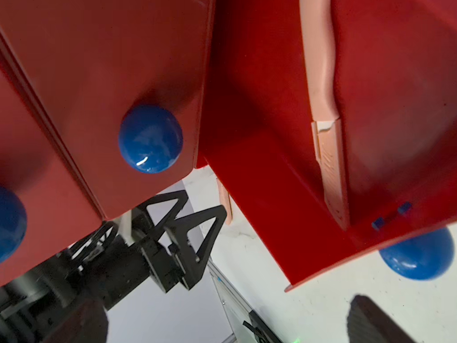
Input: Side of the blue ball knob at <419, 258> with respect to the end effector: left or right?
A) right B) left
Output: A) right
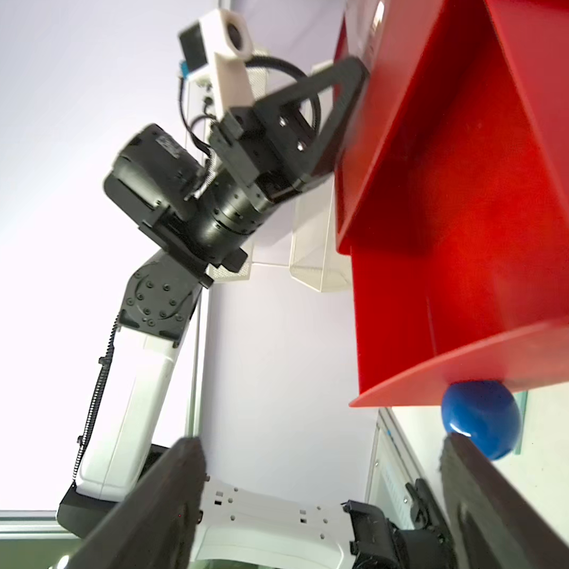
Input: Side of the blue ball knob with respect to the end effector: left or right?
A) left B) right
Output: B) right
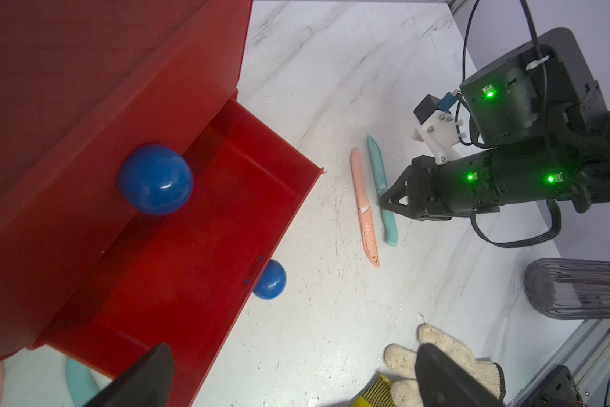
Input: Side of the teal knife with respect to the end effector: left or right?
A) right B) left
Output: A) right
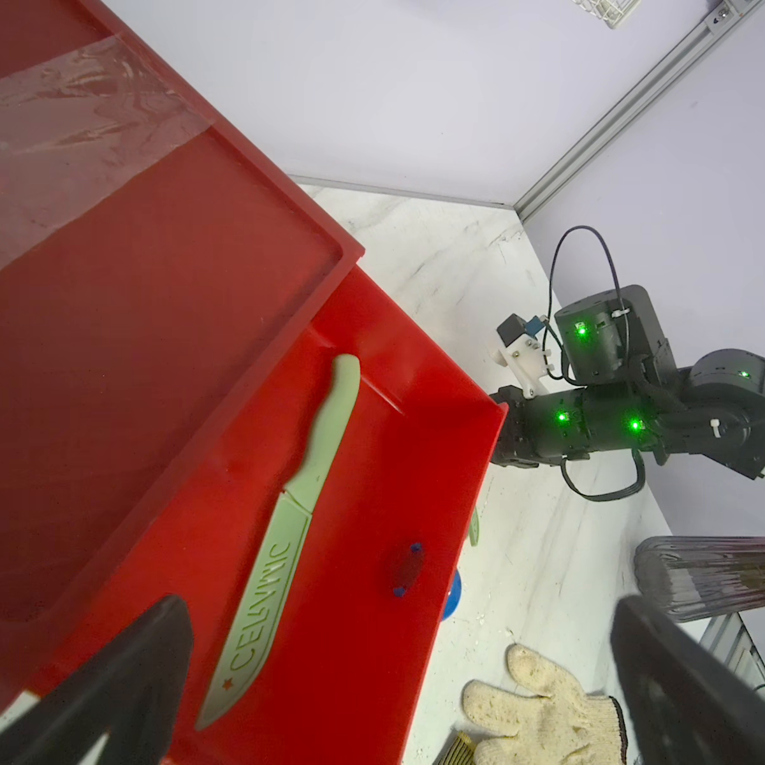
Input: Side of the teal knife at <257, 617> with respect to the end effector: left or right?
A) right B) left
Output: B) left
